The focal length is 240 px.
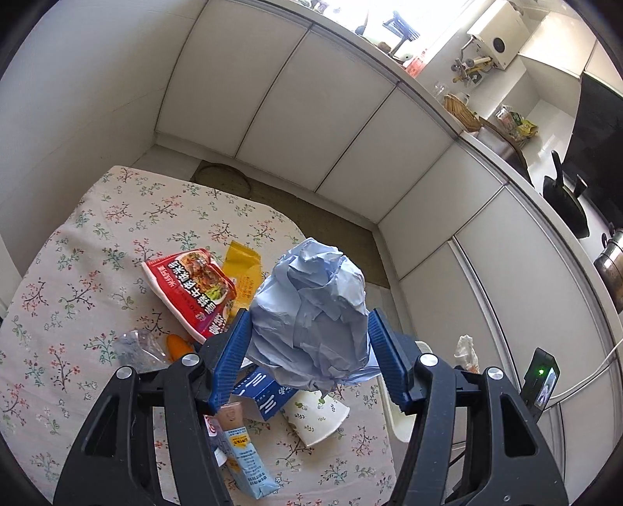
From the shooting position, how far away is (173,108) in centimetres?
71.0

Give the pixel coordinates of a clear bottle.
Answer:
[136, 350]

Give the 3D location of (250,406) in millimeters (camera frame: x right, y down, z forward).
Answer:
(-64, 161, 212)

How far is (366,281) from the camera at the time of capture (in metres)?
1.035

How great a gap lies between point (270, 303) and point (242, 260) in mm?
275

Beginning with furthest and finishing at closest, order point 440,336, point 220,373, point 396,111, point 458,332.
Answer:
point 396,111 → point 440,336 → point 458,332 → point 220,373

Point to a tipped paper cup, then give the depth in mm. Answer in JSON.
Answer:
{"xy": [317, 419], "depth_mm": 257}

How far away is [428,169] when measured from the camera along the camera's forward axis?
101.4 centimetres

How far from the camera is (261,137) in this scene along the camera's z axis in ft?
2.856

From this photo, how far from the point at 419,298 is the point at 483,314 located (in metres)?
0.297

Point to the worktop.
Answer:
(78, 249)

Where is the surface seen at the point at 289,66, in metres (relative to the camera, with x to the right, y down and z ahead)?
(-0.078, -0.666, 0.660)

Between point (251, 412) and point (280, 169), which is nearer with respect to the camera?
point (251, 412)

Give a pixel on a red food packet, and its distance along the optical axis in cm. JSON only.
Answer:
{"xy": [191, 290], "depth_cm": 25.3}

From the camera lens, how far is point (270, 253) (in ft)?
1.478

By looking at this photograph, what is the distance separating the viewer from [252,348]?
114mm

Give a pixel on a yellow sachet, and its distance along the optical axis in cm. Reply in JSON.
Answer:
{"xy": [243, 272], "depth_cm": 36.7}

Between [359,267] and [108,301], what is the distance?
970 millimetres

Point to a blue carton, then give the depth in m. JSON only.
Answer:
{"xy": [263, 393], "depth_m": 0.221}

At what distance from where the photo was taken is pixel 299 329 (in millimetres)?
108

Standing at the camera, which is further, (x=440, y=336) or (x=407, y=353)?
(x=440, y=336)

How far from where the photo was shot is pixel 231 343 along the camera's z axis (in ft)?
0.278

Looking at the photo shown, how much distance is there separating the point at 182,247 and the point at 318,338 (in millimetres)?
317
